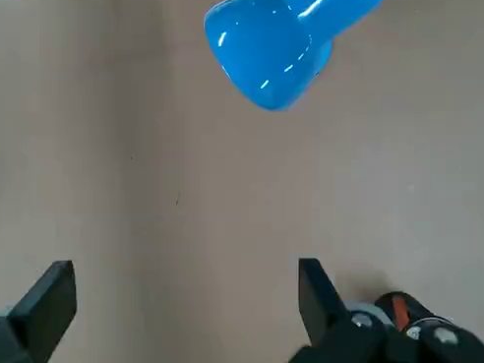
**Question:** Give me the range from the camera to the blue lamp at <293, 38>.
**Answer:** 11.5 inches

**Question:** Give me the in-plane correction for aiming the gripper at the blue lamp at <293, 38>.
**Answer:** right 2.8 inches, then up 4.2 inches

